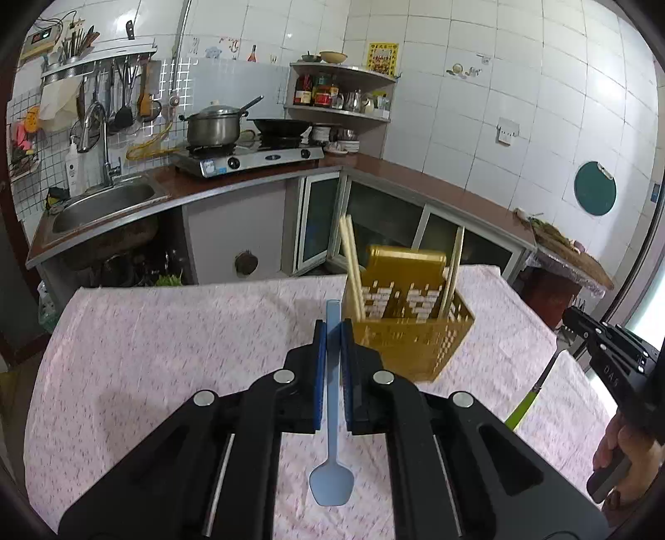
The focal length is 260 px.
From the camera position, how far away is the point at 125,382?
237mm

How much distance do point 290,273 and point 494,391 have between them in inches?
51.44

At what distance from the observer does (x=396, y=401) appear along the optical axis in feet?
0.202

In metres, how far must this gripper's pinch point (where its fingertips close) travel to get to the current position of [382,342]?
0.159

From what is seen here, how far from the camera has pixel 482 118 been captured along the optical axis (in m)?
1.241

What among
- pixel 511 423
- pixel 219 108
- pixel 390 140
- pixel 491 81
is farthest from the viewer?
pixel 390 140

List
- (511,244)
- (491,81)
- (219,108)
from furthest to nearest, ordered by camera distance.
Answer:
(491,81)
(511,244)
(219,108)

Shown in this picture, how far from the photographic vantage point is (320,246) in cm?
163.3

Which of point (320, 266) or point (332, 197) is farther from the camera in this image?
point (320, 266)

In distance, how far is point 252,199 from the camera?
1.093 m

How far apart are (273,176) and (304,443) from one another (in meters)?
1.008

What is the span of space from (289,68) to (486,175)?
1.509 meters

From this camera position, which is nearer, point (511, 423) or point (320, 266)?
point (511, 423)

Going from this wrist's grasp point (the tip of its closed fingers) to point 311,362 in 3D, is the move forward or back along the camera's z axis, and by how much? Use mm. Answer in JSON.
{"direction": "back", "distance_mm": 48}

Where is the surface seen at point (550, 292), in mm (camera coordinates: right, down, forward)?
(1191, 149, 1013)

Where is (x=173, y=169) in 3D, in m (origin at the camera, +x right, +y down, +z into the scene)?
(-0.778, -0.469, 1.021)

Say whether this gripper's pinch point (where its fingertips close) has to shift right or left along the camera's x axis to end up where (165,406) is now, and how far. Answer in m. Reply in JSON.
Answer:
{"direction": "left", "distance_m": 0.208}

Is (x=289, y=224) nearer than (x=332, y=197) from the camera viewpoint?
Yes

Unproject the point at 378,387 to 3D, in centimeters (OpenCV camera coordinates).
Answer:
(1.4, 3.7, 7.0)

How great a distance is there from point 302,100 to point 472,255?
1447 mm

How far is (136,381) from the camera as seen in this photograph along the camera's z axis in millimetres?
246

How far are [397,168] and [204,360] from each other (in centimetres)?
165.7

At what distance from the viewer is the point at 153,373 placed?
0.265 meters

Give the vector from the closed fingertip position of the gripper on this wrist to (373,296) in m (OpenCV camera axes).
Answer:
(0.054, 0.006, 0.201)

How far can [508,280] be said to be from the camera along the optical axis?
1.013 meters

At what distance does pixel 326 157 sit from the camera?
1523 mm

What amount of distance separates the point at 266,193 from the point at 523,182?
1.542 metres
